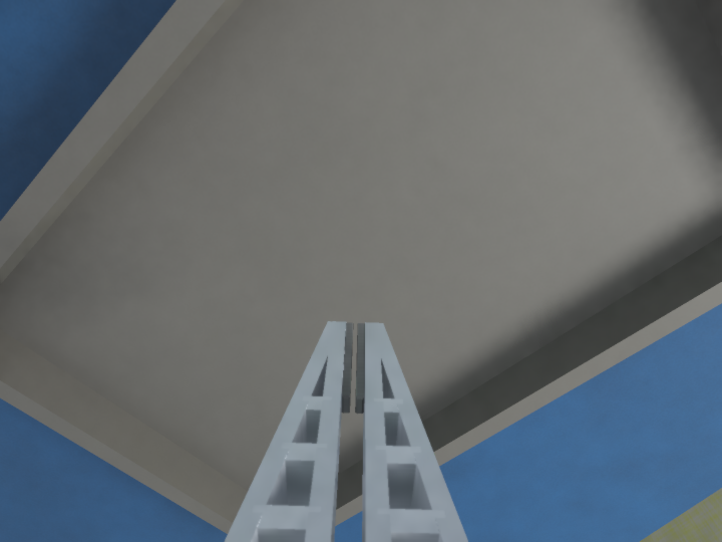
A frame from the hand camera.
What distance is there between the spot at pixel (278,191) and the tray at (362,204), in mm? Digits only.
=> 27
What distance is there between the spot at pixel (177,404) and the spot at pixel (352,23), in mm? Digits only.
=> 153
What distance is there between the spot at pixel (163,57) and the spot at pixel (69,237), in mm? Digits only.
=> 75
What distance is there between the spot at pixel (145,275) and the spot at pixel (2,203), in mm? Digits only.
=> 49
Estimate how far from the lens the spot at pixel (278,191) is. Answer in mm. Digits only.
=> 147
Answer this for the image: the tray at (362,204) closer to the camera than the spot at pixel (177,404)?
=> yes
Compare the depth of the spot at pixel (145,275) and the spot at pixel (163,57). Which is farther?
=> spot at pixel (145,275)
what depth is the spot at pixel (69,237) at
Answer in mm. Digits only.
=> 155
